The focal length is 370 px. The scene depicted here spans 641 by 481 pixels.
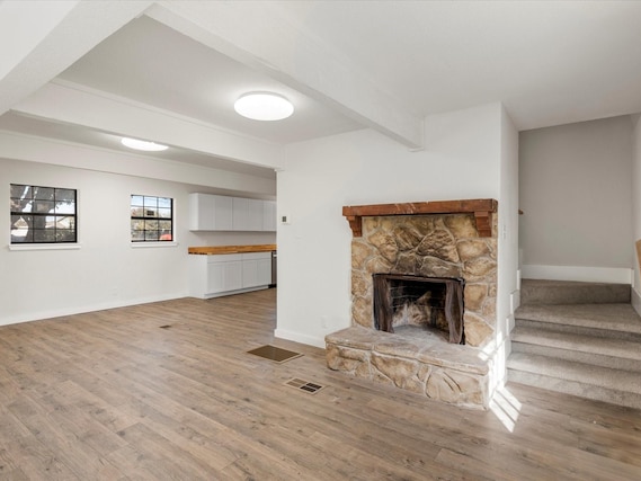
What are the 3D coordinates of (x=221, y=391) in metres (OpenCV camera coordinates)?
(-0.83, 1.26, 3.07)

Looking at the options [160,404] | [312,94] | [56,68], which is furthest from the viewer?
[160,404]

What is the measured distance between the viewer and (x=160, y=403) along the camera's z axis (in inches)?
113

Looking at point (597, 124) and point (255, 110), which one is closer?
point (255, 110)

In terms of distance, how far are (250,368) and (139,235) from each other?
460 cm

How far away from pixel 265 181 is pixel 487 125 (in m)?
5.16

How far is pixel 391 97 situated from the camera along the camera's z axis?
2.93m

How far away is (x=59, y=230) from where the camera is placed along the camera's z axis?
234 inches

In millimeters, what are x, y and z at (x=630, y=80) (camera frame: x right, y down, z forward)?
(2257, -1165, 2645)

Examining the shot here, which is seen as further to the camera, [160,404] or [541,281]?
[541,281]

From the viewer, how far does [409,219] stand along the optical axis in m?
3.54

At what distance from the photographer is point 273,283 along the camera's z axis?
9.11 meters

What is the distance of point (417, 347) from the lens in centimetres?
317

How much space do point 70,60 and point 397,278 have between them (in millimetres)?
2996

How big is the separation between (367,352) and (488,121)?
2.28m

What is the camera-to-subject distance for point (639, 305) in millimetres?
3484

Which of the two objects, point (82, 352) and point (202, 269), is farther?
point (202, 269)

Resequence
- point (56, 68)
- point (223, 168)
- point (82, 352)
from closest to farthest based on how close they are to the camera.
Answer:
point (56, 68) < point (82, 352) < point (223, 168)

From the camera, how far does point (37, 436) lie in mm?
2409

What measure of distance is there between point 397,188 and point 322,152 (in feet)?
3.54

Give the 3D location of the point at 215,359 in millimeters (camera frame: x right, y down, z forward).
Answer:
(-1091, 1245, 3834)

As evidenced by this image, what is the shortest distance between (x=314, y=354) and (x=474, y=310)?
1.78m

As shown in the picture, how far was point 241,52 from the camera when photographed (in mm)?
1727
